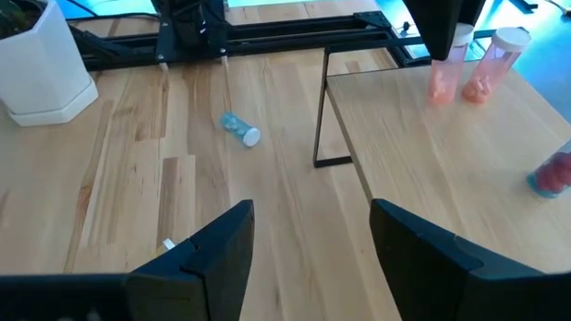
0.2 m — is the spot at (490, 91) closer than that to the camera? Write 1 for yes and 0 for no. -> 0
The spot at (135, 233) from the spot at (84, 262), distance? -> 0.057 m
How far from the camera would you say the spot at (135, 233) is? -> 0.350 m
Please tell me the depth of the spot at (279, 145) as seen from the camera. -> 0.430 m
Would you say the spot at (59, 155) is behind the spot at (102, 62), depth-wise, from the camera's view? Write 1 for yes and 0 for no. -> 0
